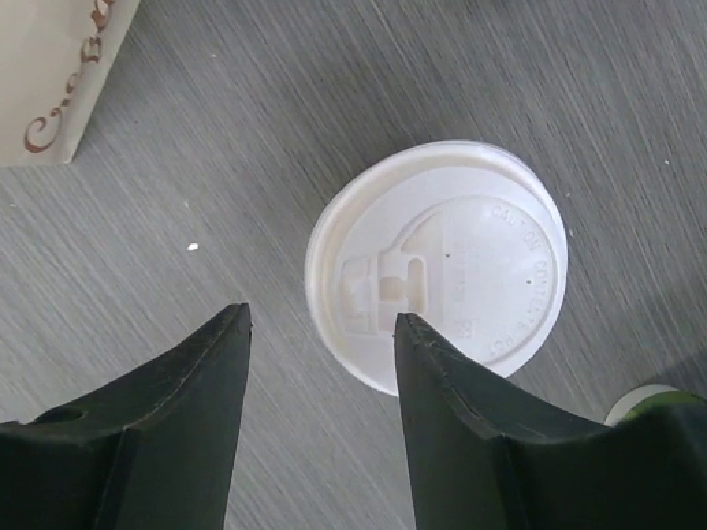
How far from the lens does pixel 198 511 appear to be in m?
0.091

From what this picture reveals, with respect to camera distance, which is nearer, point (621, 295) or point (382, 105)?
point (382, 105)

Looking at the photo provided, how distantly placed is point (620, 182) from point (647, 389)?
0.127m

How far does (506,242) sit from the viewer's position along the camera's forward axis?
16.8cm

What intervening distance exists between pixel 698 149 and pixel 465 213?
0.212m

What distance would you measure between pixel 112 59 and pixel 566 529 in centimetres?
26.9

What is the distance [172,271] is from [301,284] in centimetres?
6.8

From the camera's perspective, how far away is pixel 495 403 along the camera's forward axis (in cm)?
8.3

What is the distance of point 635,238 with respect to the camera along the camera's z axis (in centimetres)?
30.6

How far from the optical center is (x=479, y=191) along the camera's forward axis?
16.2cm

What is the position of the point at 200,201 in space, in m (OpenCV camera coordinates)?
(-0.079, -0.033, 0.272)

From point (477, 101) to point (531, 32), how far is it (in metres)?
0.043

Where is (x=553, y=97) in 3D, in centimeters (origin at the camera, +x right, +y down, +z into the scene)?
(10.4, -8.7, 28.2)

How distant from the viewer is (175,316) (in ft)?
0.934

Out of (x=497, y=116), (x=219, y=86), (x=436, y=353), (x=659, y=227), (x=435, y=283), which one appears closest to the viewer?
(x=436, y=353)

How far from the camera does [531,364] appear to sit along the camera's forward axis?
1.040ft

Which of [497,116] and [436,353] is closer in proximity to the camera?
[436,353]

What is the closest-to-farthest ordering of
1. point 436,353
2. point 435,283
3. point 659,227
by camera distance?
point 436,353
point 435,283
point 659,227

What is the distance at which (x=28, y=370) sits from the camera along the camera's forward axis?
282 mm

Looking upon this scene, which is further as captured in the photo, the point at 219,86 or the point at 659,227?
the point at 659,227

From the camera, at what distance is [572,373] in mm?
322

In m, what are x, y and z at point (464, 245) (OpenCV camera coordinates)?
(0.034, -0.006, 0.165)

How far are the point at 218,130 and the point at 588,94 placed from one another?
19.3 cm
